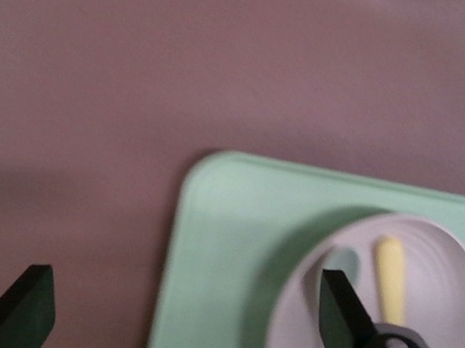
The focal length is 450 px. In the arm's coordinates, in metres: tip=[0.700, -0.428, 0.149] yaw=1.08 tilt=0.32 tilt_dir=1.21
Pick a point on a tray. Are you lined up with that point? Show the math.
Tray: pixel (252, 214)
Where the gripper would land: (133, 206)
Gap right in the image ≈ 0.084 m
Gap up in the image ≈ -0.012 m
Image right, in the arm's axes = (cos(yaw), sin(yaw)) = (cos(1.08), sin(1.08)) = (0.471, 0.882)
Image up, in the arm's axes = (-sin(yaw), cos(yaw)) = (-0.882, 0.471)
Move = gap right × image right + gap up × image up = 0.084 × (0.471, 0.882) + (-0.012) × (-0.882, 0.471) = (0.050, 0.068) m
Goal = tip + move = (0.700, -0.428) + (0.050, 0.068) = (0.750, -0.360) m
Distance to move = √(0.050² + 0.068²) = 0.084 m
Lined up (within 0.02 m)? 0.084 ≥ 0.02, so no
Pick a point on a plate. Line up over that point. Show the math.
Plate: pixel (446, 302)
Where the gripper would land: (133, 206)
Gap right in the image ≈ 0.249 m
Gap up in the image ≈ -0.098 m
Image right, in the arm's axes = (cos(yaw), sin(yaw)) = (cos(1.08), sin(1.08)) = (0.471, 0.882)
Image up, in the arm's axes = (-sin(yaw), cos(yaw)) = (-0.882, 0.471)
Move = gap right × image right + gap up × image up = 0.249 × (0.471, 0.882) + (-0.098) × (-0.882, 0.471) = (0.204, 0.173) m
Goal = tip + move = (0.700, -0.428) + (0.204, 0.173) = (0.904, -0.255) m
Distance to move = √(0.204² + 0.173²) = 0.267 m
Lined up to begin with (within 0.02 m)? 0.267 ≥ 0.02, so no
